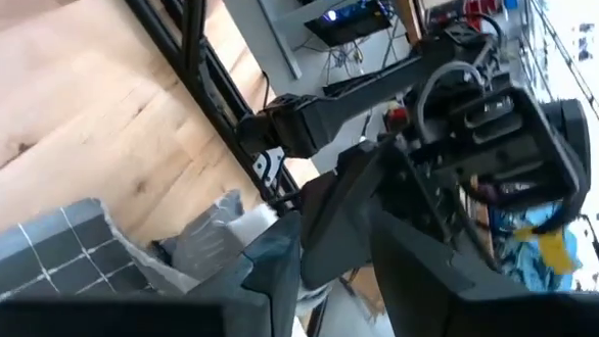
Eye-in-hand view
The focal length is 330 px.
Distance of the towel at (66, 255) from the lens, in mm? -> 305 mm
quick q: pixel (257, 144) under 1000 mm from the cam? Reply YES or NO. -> YES
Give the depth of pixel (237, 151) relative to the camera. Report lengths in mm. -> 528 mm
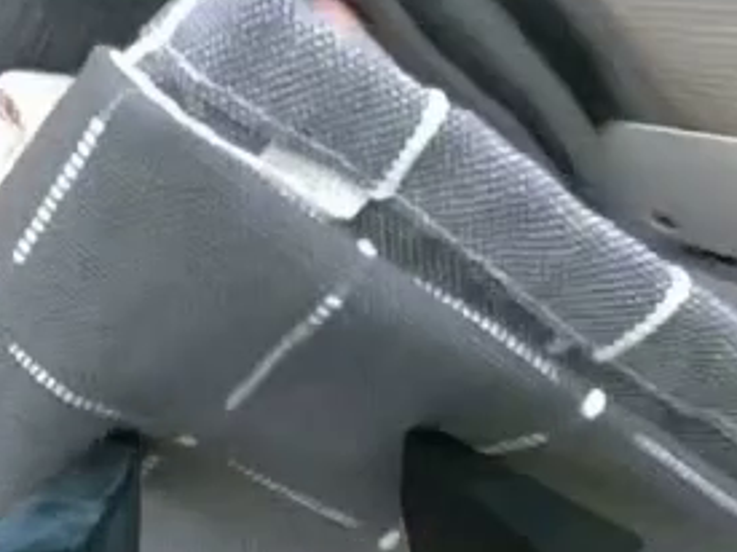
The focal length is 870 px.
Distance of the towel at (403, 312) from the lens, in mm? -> 98 mm
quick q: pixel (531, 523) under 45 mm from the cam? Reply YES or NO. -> NO
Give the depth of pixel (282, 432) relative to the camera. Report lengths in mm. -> 108 mm
